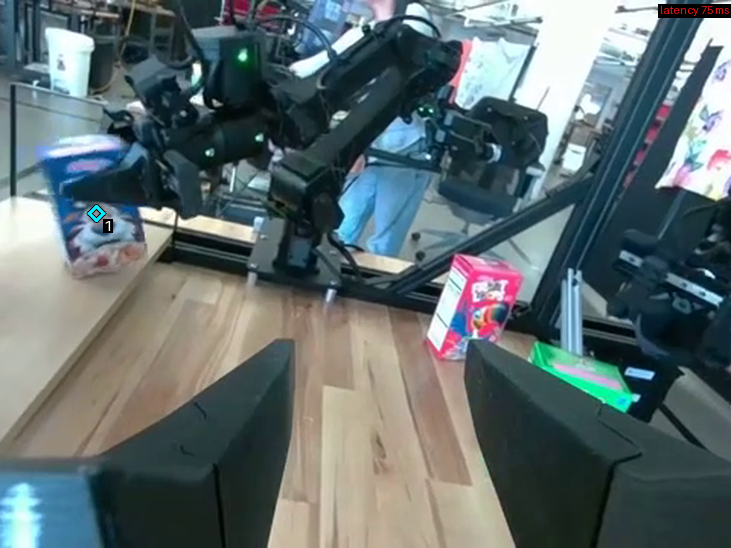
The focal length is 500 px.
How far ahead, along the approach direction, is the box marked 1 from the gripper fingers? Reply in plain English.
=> Around 366 mm forward.
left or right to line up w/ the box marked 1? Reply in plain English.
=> Pretty sure it's left.
